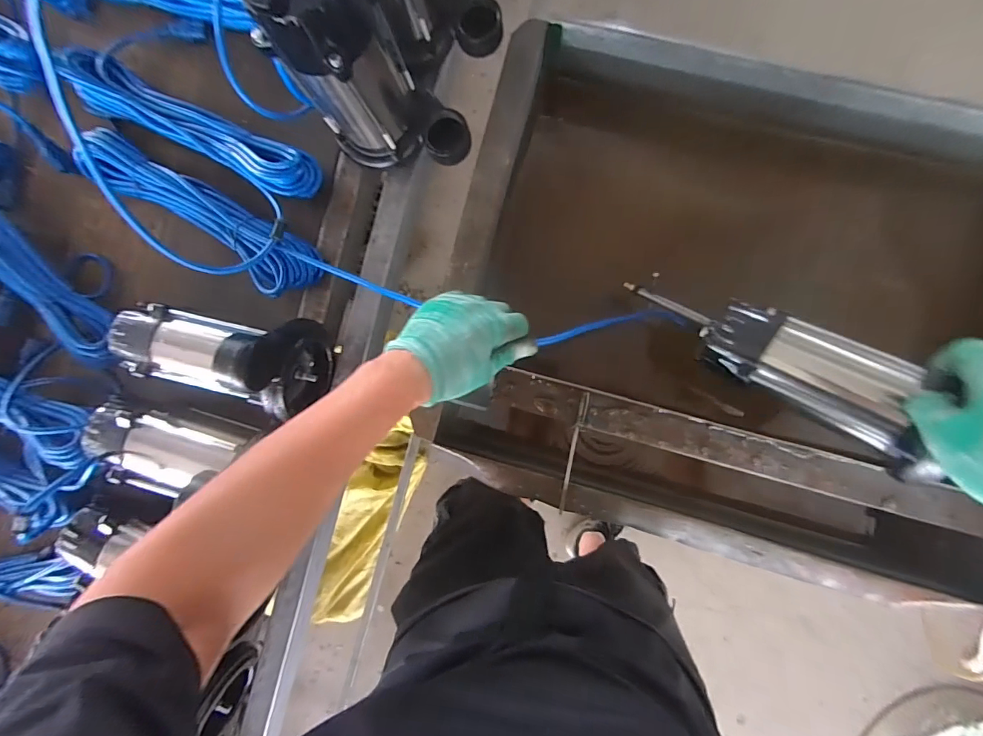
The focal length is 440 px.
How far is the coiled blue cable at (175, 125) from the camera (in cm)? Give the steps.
Opposite edges: (54, 61), (317, 192)
True span ≈ 36.1 cm
Span in the image = √((317 - 54)² + (192 - 61)²) = 294 px
Distance from the camera = focal length × true span / span in the image = 440 × 36.1 / 294 = 54.0 cm
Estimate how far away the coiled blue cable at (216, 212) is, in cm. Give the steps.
Opposite edges: (83, 140), (321, 280)
True span ≈ 34.0 cm
Span in the image = √((321 - 83)² + (280 - 140)²) = 276 px
Distance from the camera = focal length × true span / span in the image = 440 × 34.0 / 276 = 54.2 cm
